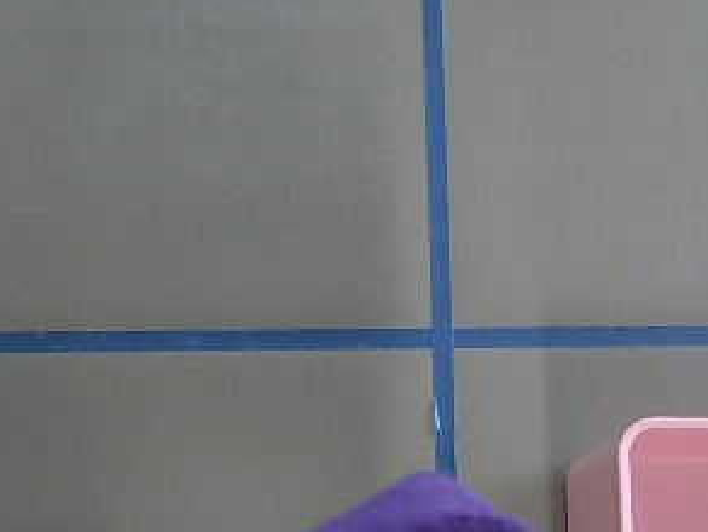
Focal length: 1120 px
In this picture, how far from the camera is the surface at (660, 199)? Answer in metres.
0.573 metres

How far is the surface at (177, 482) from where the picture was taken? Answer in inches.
20.4 inches

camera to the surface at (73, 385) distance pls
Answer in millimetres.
522 millimetres

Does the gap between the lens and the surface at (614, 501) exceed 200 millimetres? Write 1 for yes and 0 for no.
1

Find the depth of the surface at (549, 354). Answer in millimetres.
550 millimetres

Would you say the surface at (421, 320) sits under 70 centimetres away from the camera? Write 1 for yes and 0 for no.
1

